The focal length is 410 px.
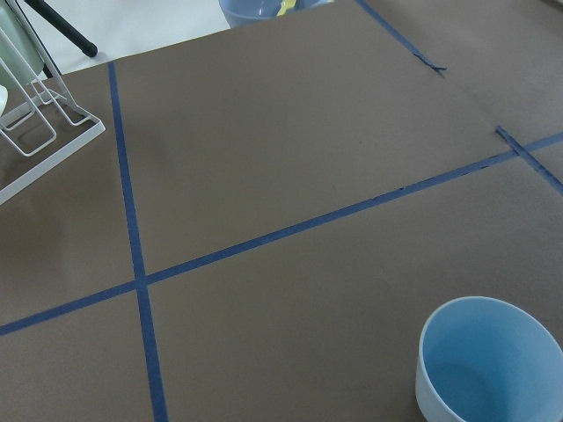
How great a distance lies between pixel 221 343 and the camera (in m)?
0.332

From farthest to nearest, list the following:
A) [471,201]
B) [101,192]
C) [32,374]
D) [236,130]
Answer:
[236,130] > [101,192] > [471,201] > [32,374]

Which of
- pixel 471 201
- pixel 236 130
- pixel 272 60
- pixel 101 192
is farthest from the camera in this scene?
pixel 272 60

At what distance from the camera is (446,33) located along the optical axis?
0.565m

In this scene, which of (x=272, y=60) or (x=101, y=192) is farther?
(x=272, y=60)

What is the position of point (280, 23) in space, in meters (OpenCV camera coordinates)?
(-0.003, -0.291, 0.625)

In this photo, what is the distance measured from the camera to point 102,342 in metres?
0.342

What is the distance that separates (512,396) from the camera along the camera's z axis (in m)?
0.263

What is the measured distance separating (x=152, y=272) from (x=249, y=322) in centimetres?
10.6

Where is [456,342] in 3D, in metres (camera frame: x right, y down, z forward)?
(0.118, 0.088, 0.277)

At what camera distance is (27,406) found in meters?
0.316

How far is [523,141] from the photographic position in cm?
43.0

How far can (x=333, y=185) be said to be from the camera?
420 mm

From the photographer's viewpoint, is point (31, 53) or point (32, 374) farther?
point (31, 53)

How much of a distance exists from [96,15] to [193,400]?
94.2 centimetres

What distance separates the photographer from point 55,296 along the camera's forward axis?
373 millimetres

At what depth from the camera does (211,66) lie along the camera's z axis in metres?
0.572

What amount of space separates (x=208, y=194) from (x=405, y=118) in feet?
0.788

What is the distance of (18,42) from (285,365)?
43.3 cm

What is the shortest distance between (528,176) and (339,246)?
0.666 feet

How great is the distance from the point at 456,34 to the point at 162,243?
1.569 feet

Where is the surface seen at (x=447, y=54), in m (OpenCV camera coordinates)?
(0.217, -0.209, 0.536)

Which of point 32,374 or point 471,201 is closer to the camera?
point 32,374
